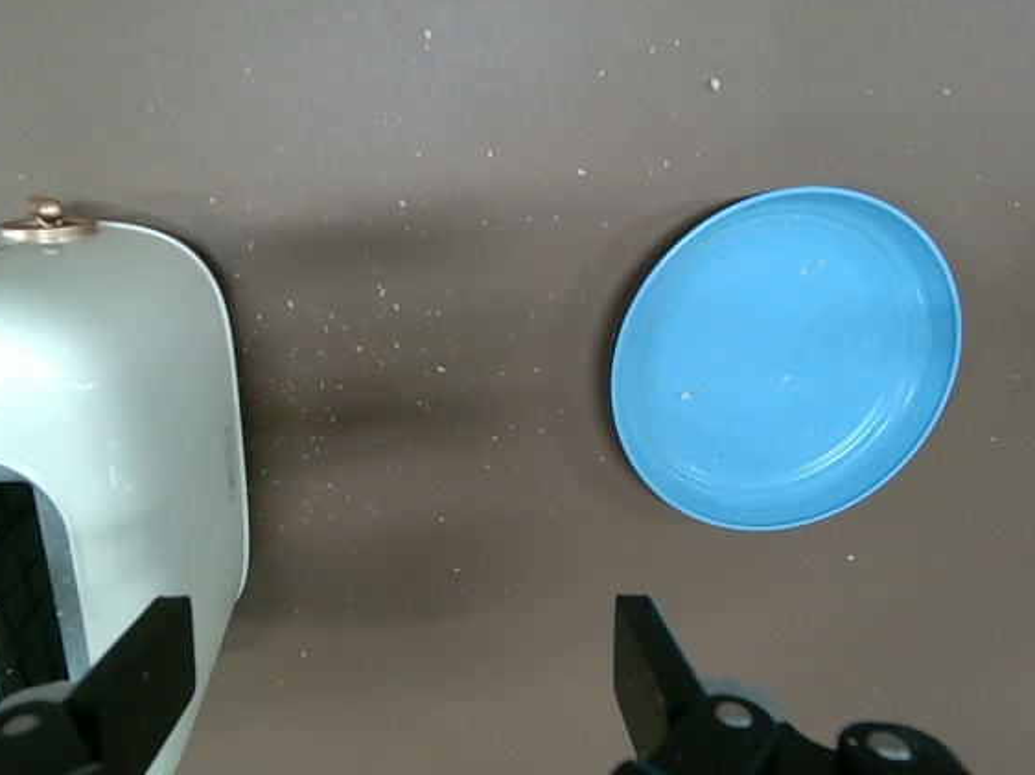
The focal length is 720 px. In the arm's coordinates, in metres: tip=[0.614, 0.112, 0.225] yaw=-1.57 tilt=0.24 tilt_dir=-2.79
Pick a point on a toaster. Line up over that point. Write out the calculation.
Toaster: pixel (50, 411)
Where the gripper would land: (396, 327)
Gap right in the picture ≈ -0.106 m
Gap up in the picture ≈ 0.025 m (measured in the arm's xy plane; from this camera angle, the point appears below the landing spot)
Picture right, in the arm's axes = (cos(yaw), sin(yaw)) = (cos(-1.57), sin(-1.57)) = (0.001, -1.000)
Picture up, in the arm's axes = (-sin(yaw), cos(yaw)) = (1.000, 0.001)
Move = gap right · picture right + gap up · picture up = -0.106 · (0.001, -1.000) + 0.025 · (1.000, 0.001) = (0.025, 0.106) m
Goal = tip + move = (0.614, 0.112) + (0.025, 0.106) = (0.639, 0.218) m
Distance to move = √(0.025² + 0.106²) = 0.109 m
Lined up already (within 0.02 m)? 0.109 ≥ 0.02, so no
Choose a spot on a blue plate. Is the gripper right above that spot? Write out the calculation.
Blue plate: pixel (787, 356)
Where the gripper would land: (396, 327)
Gap right in the picture ≈ 0.220 m
Gap up in the picture ≈ -0.025 m
Picture right, in the arm's axes = (cos(yaw), sin(yaw)) = (cos(-1.57), sin(-1.57)) = (0.001, -1.000)
Picture up, in the arm's axes = (-sin(yaw), cos(yaw)) = (1.000, 0.001)
Move = gap right · picture right + gap up · picture up = 0.220 · (0.001, -1.000) + (-0.025) · (1.000, 0.001) = (-0.025, -0.220) m
Goal = tip + move = (0.614, 0.112) + (-0.025, -0.220) = (0.589, -0.108) m
Distance to move = √((-0.025)² + (-0.220)²) = 0.221 m
Lined up (within 0.02 m)? 0.221 ≥ 0.02, so no
